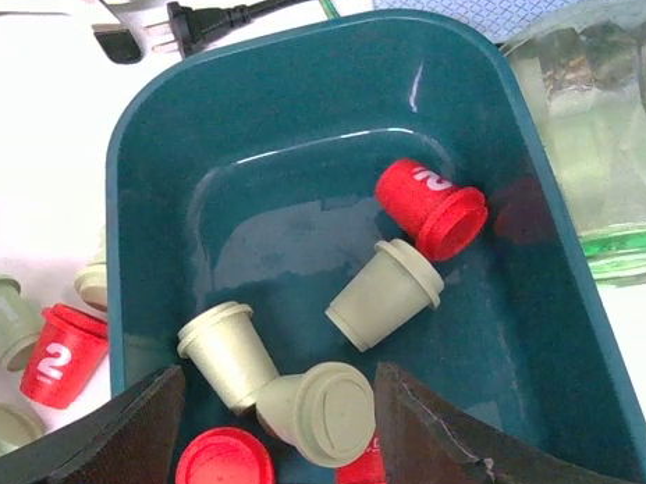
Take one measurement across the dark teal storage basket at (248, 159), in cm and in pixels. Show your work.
Real size ≈ 17.8 cm
Edges: (107, 174), (582, 256)
Apparent size = √((582 − 107)² + (256 − 174)²) = 482 px
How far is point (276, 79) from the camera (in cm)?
24.3
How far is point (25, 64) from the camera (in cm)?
34.3
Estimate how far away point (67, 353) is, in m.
0.240
